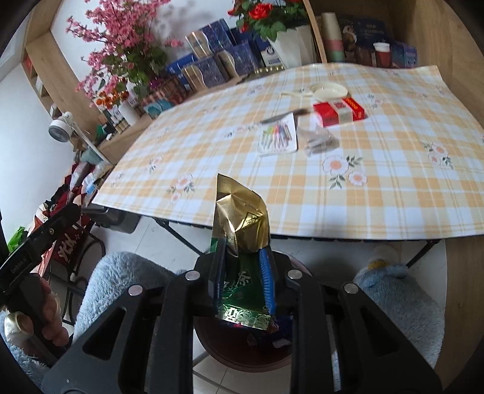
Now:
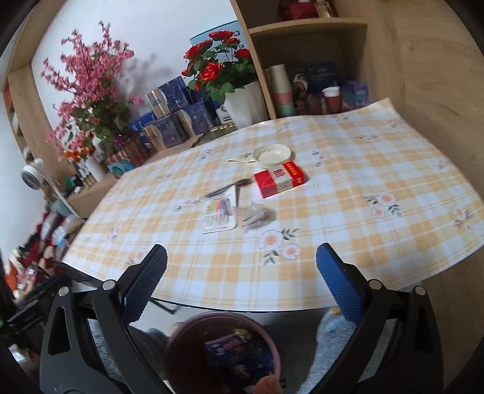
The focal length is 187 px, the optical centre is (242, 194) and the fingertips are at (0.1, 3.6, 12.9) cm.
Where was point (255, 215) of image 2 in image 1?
[320, 139]
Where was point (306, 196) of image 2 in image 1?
[367, 131]
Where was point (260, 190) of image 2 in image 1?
[320, 119]
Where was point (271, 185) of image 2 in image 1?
[332, 116]
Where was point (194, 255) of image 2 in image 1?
[249, 177]
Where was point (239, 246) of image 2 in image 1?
[303, 168]
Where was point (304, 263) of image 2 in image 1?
[371, 192]
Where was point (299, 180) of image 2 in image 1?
[359, 114]
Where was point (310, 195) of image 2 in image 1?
[371, 131]
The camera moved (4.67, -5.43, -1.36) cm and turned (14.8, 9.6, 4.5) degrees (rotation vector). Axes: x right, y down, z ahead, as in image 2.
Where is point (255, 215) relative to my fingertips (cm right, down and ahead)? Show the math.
Same point in image 1: (320, 139)
Lens distortion: too large to triangulate
Depth ≈ 32.3 cm
Right of the camera = (x - centre x) * depth / focal length = (255 - 242) * 32.3 / 187 = 2.2 cm
Down from the camera = (y - centre y) * depth / focal length = (215 - 194) * 32.3 / 187 = 3.6 cm
From the fingertips = (right, down, depth) - fingertips = (2.2, 3.6, 32.3) - (0.1, 3.6, 12.9) = (2.1, 0.0, 19.4) cm
Is that point where the fingertips would close? no
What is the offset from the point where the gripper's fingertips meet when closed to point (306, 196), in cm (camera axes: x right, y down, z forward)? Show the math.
Same point in image 1: (367, 131)
Lens distortion: too large to triangulate
Depth ≈ 31.9 cm
Right of the camera ≈ 11.4 cm
Down from the camera ≈ 0.4 cm
From the fingertips = (right, down, depth) - fingertips = (11.4, 0.4, 31.9) - (0.1, 3.6, 12.9) = (11.3, -3.2, 19.0) cm
Is that point where the fingertips would close? no
